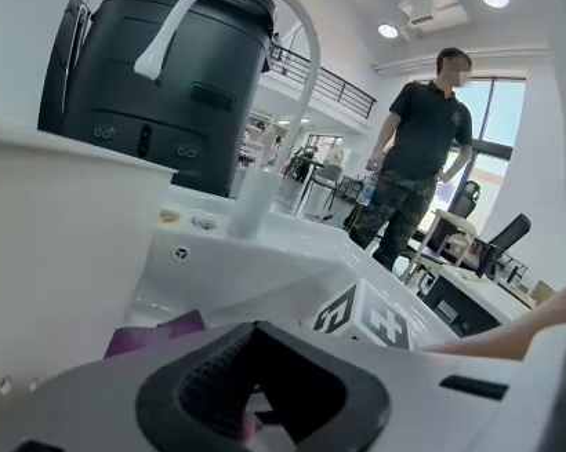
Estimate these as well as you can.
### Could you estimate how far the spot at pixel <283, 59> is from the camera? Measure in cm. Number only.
439.2

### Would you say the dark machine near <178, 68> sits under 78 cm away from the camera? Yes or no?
Yes

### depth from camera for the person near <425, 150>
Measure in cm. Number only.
96.2

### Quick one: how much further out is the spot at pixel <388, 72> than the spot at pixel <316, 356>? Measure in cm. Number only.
476.3

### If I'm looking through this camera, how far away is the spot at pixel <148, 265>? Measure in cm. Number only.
25.3

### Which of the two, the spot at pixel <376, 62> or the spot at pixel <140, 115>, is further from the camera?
spot at pixel <376, 62>

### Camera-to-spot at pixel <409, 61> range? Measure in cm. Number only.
405.7

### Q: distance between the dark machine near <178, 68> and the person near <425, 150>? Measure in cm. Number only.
114.4

